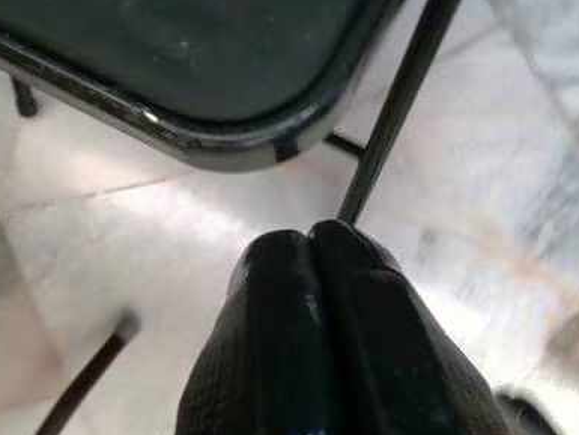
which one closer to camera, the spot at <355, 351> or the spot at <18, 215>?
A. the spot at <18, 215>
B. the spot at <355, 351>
B. the spot at <355, 351>
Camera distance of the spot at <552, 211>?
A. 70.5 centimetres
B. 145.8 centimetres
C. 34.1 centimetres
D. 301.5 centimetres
A. 70.5 centimetres
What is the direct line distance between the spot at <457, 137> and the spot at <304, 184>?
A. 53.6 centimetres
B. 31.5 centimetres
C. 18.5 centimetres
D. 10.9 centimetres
C. 18.5 centimetres
